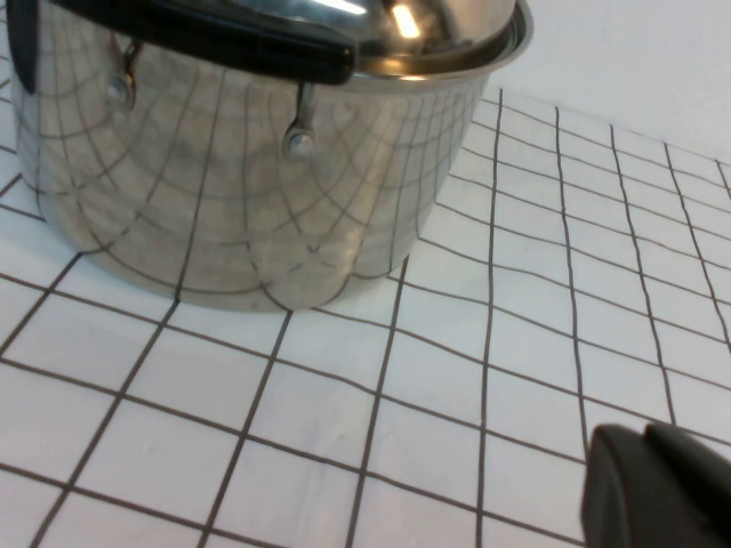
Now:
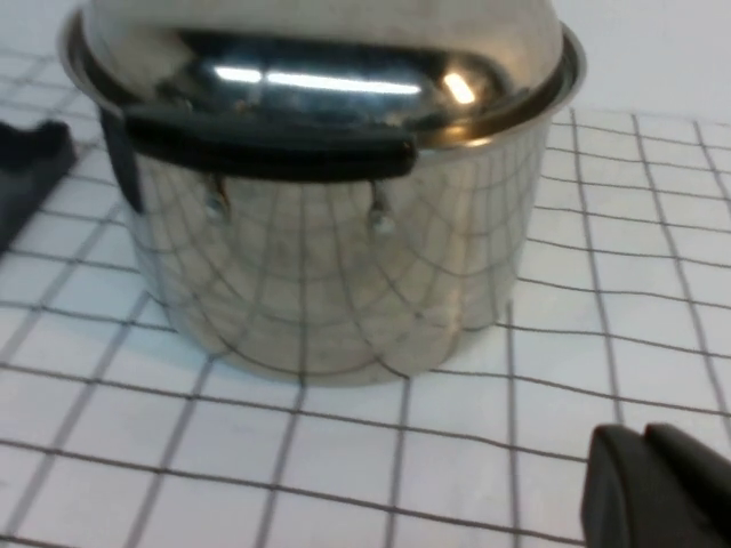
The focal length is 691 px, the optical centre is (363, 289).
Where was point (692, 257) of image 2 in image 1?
[582, 249]
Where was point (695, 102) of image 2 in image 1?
[616, 105]
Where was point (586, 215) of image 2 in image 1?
[495, 192]
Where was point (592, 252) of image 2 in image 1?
[492, 227]
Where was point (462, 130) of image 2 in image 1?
[400, 65]
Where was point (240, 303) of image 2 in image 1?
[126, 196]
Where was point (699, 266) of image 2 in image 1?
[587, 258]
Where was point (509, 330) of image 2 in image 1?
[400, 285]
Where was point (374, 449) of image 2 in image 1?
[241, 375]
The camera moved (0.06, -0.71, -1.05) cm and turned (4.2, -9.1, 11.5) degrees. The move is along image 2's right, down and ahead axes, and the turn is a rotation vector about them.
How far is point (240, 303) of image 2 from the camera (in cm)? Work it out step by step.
Match in image 1: (126, 196)
Lens distortion: small
With the camera's turn undone = (126, 196) rotated by (-4.2, 9.1, -11.5) degrees = (235, 286)
Shift in y = 286 - 303 = -17 px
Pixels from centre = 286 - 289 = -3 px
Depth = (focal length · move down - pixels from centre · move ahead) / shift = (691 · (-0.71) - (-3) · (-1.05)) / (-17) = (-490.61 - 3.15) / (-17) = -493.76 / (-17) = 29.0 cm
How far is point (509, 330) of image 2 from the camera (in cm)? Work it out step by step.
Match in image 1: (400, 285)
Lens distortion: small
With the camera's turn undone = (400, 285) rotated by (-4.2, 9.1, -11.5) degrees = (515, 317)
Shift in y = 317 - 330 = -13 px
Pixels from centre = 317 - 289 = 28 px
Depth = (focal length · move down - pixels from centre · move ahead) / shift = (691 · (-0.71) - 28 · (-1.05)) / (-13) = (-490.61 - (-29.4)) / (-13) = -461.21 / (-13) = 35.5 cm
